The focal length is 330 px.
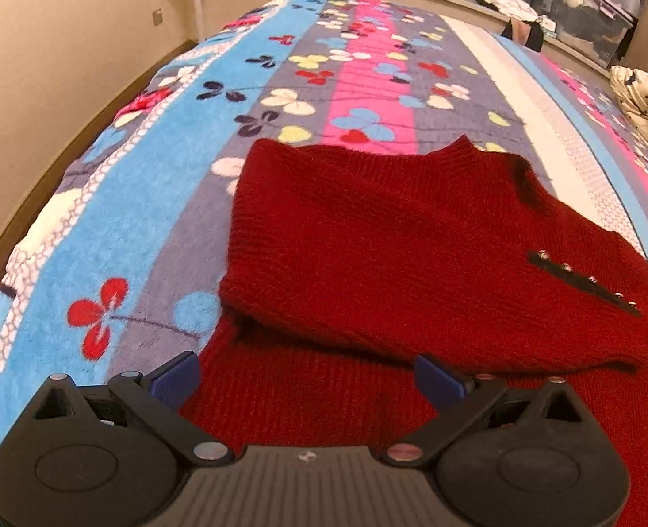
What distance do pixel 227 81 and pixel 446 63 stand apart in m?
0.453

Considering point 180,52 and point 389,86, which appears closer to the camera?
point 389,86

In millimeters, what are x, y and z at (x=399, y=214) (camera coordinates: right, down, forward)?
(57, -38, 246)

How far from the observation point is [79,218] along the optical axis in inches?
9.79

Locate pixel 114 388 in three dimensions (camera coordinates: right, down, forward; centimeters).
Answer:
(-6.0, 3.6, 7.6)

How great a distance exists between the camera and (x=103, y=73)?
997mm

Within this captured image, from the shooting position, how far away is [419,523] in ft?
0.130

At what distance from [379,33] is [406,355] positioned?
2.448 feet

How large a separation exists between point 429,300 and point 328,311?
7.0 cm

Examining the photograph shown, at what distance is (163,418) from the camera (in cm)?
6.7

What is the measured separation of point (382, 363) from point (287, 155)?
18.1cm

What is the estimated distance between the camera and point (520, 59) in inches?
30.38

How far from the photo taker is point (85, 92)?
0.939m

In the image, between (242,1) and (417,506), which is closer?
(417,506)

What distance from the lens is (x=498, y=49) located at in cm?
77.0

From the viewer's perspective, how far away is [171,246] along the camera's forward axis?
245 mm

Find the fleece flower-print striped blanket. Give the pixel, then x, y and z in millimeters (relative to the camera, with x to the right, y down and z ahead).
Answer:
(151, 227), at (-147, -32, 254)
